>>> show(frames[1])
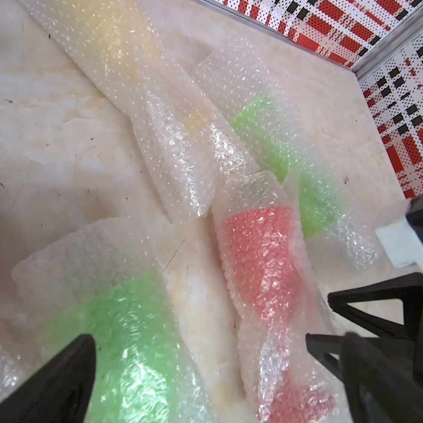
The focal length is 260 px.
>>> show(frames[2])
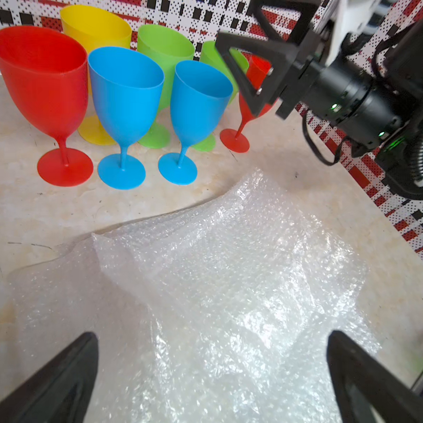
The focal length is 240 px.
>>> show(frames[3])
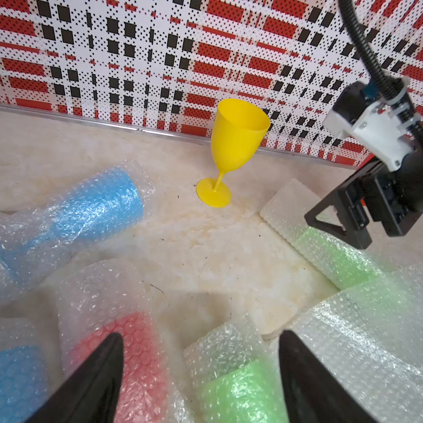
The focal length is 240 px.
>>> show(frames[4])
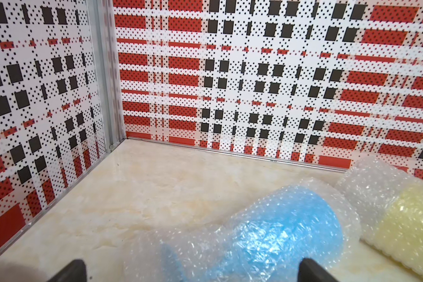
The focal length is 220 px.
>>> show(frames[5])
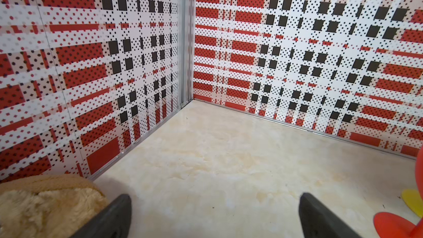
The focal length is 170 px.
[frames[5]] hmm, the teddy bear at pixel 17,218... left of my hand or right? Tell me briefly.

Should be left.

